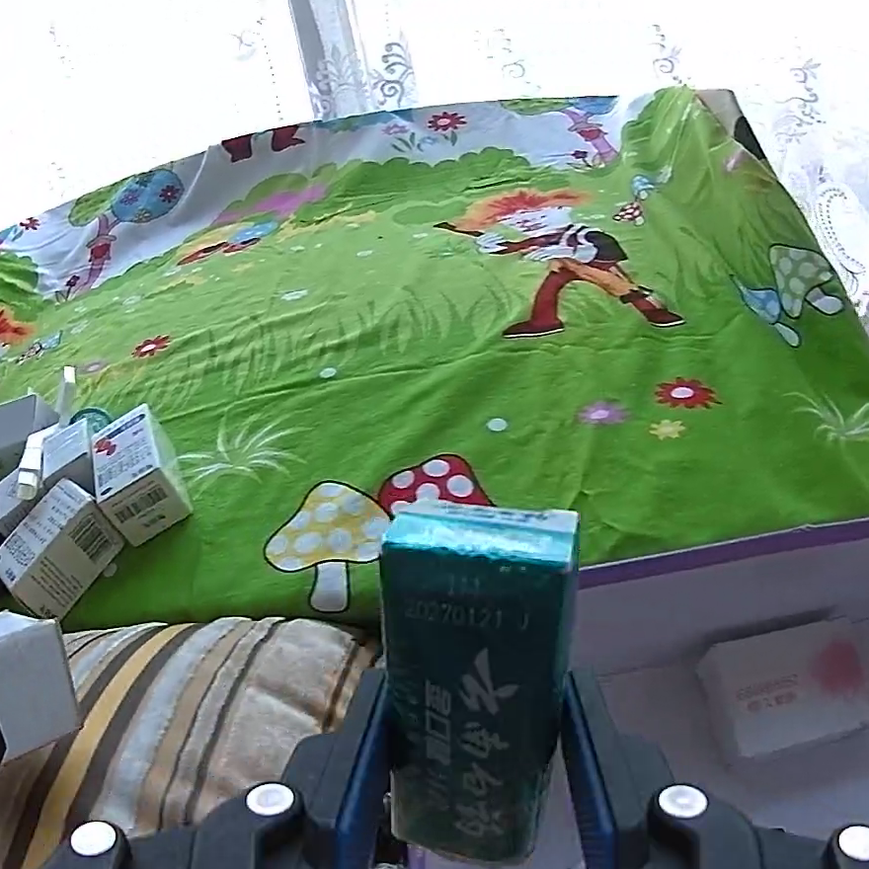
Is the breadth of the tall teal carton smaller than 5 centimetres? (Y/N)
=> Y
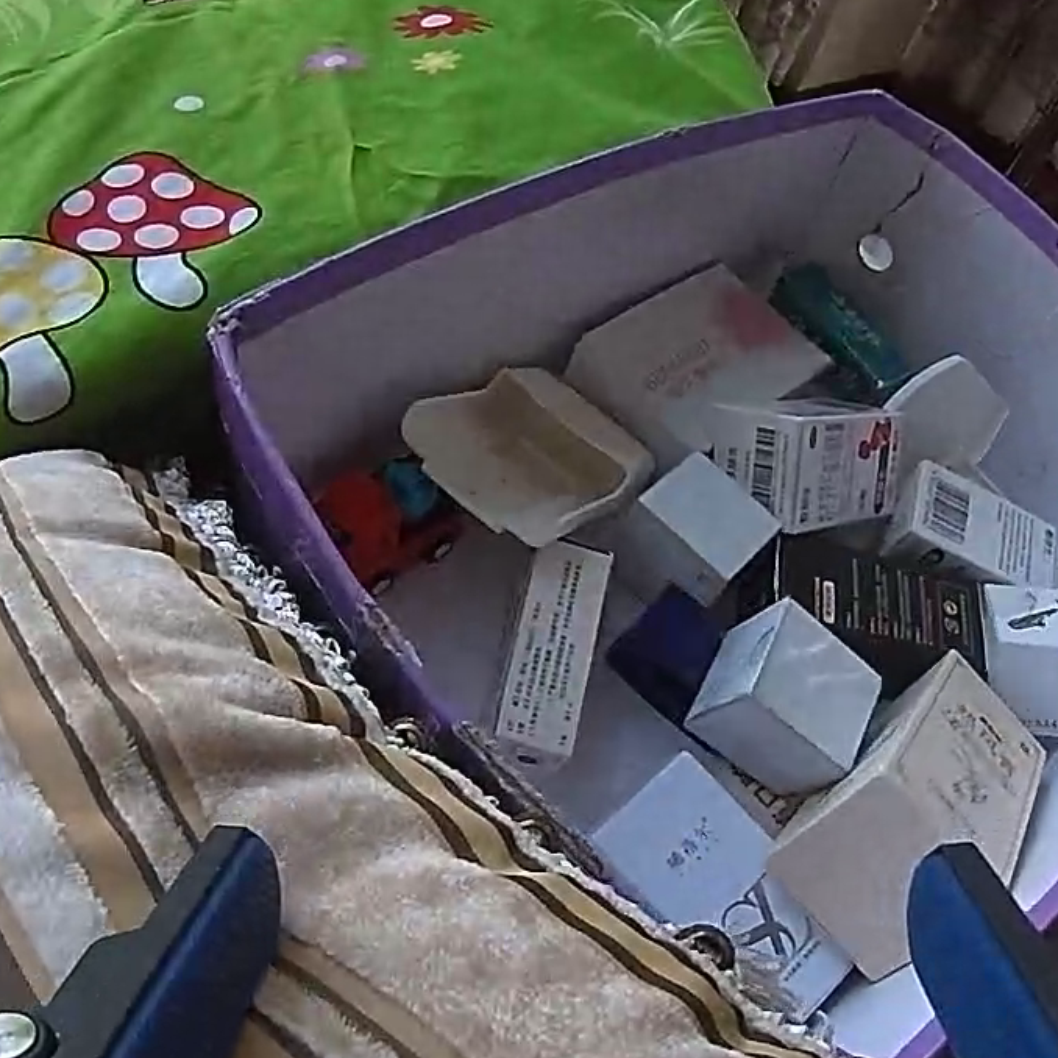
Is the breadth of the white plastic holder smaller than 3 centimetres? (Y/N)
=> N
